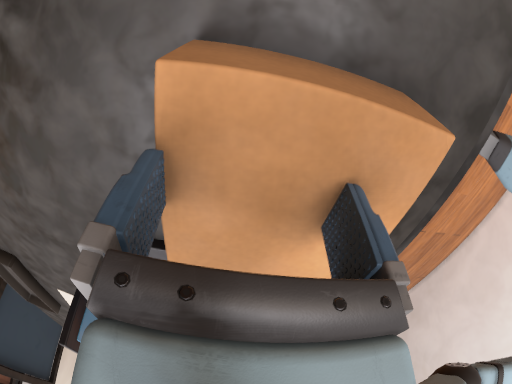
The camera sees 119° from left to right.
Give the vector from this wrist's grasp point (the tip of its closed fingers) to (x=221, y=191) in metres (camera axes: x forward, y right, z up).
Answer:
(0.001, -0.017, 0.001)

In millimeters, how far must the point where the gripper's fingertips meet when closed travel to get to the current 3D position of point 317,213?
43

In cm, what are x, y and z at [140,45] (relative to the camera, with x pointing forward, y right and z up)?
(13.6, -8.0, 10.1)

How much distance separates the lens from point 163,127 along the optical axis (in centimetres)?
10.6

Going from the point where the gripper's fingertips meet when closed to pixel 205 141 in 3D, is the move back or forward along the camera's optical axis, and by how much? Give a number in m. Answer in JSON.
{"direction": "back", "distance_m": 0.020}

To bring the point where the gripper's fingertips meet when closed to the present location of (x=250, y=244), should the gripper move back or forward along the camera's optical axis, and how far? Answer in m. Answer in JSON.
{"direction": "forward", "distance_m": 0.033}

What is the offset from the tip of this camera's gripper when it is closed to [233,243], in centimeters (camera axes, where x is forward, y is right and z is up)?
(3.2, -1.3, -3.4)

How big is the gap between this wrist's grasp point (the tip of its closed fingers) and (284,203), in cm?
2.0

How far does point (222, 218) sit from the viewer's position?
5.77 inches

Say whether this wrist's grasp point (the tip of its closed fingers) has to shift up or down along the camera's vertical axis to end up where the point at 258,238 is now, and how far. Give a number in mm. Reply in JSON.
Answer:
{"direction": "down", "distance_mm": 30}

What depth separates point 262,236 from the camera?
15.8 centimetres

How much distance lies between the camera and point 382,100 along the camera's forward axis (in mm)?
107

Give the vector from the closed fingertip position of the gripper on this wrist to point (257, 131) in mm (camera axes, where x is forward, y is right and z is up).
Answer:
(-23, 3, 28)

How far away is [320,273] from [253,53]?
0.560 ft

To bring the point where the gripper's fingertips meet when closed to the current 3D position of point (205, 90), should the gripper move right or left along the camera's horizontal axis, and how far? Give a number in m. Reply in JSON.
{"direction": "left", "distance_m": 0.019}

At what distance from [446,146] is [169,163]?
0.504 ft

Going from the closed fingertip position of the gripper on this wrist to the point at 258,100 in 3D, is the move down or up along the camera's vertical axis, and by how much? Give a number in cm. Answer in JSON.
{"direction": "up", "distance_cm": 3.9}

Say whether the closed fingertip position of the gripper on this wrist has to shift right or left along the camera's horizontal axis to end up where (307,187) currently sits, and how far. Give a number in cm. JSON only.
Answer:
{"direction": "right", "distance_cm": 3.0}

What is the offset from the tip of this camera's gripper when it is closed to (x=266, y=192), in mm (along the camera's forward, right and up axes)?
(2, 8, 1)

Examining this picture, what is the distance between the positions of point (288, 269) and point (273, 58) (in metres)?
0.150
